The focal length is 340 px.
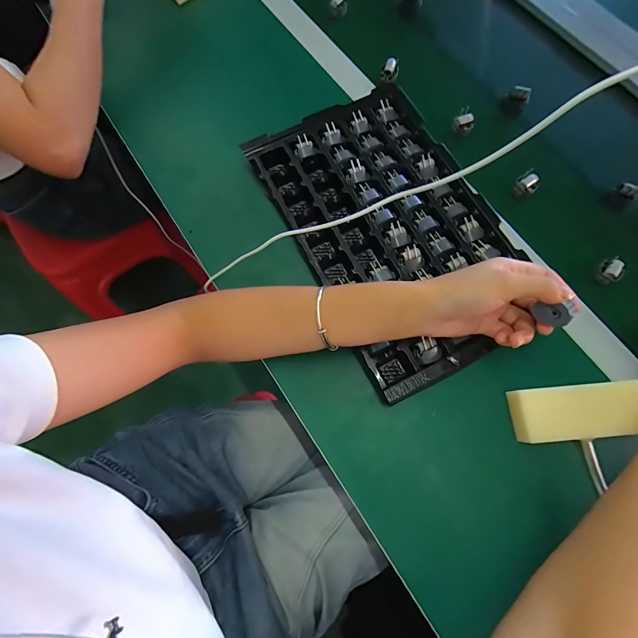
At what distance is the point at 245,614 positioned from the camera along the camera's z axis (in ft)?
1.231

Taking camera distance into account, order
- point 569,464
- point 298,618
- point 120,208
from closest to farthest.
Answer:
1. point 569,464
2. point 298,618
3. point 120,208

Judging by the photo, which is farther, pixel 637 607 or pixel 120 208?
pixel 120 208

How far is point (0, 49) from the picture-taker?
22.60 inches

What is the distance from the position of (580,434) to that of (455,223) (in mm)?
245

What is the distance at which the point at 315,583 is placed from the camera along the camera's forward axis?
0.404m

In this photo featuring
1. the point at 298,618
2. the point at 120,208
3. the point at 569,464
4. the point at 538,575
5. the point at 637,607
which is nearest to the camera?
the point at 637,607

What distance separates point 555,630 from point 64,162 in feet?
2.146

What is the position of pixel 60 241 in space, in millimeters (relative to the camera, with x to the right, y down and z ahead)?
(-503, -151, 654)

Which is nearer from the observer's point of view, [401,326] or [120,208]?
[401,326]

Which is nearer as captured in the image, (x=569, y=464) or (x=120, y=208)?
(x=569, y=464)

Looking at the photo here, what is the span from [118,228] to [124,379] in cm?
53.7

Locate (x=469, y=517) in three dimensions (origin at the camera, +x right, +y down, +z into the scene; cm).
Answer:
(14.0, 18.6, 31.4)

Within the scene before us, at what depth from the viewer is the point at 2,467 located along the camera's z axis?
18.8cm

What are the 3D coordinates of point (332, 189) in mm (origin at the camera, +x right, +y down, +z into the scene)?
(17, -165, 428)

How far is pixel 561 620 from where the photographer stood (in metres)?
0.227

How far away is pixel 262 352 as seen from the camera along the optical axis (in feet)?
1.116

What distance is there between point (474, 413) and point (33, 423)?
376 millimetres

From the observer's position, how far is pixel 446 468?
338 mm

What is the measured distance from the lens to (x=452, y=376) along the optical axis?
1.187ft

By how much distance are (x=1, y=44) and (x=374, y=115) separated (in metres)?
0.653

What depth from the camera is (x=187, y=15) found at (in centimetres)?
55.9

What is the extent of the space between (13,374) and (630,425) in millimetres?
501
